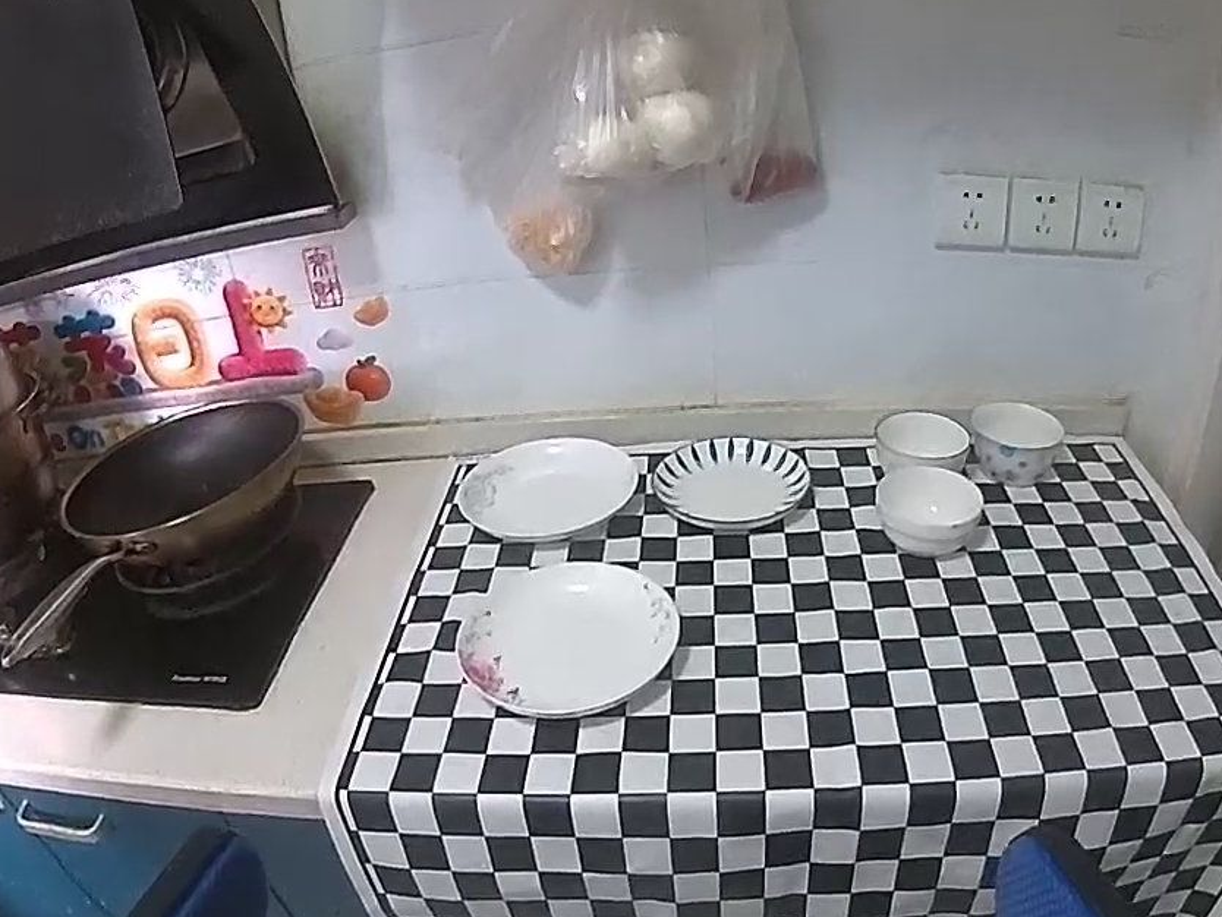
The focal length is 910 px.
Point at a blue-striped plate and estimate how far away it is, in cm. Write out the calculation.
Location: (728, 482)
Opposite edges: (651, 484), (809, 484)
Size in the image = 809 − 651 = 158 px
Physical size ≈ 16.9 cm
Distance = focal length × physical size ÷ size in the image = 910 × 16.9 ÷ 158 = 97.3 cm
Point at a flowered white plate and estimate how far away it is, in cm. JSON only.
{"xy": [567, 639], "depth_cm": 78.9}
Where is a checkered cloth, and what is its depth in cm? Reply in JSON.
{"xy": [857, 717], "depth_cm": 68.6}
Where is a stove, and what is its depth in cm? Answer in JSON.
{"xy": [125, 599], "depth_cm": 89.4}
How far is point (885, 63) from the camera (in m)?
0.770
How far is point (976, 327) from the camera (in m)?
0.938
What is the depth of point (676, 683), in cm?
73.6
